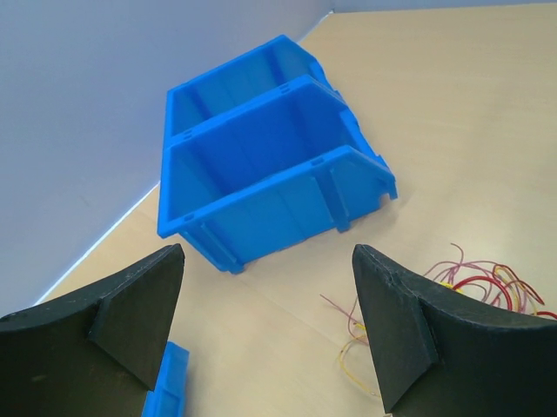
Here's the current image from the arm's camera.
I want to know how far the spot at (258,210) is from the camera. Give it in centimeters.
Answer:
34.7 centimeters.
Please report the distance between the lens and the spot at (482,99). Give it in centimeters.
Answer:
43.7 centimeters.
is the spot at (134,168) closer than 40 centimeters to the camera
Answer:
No.
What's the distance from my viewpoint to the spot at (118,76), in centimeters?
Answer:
49.7 centimeters.
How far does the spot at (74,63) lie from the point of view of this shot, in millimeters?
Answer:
451 millimeters.
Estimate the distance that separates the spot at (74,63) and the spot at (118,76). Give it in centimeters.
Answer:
5.9 centimeters.
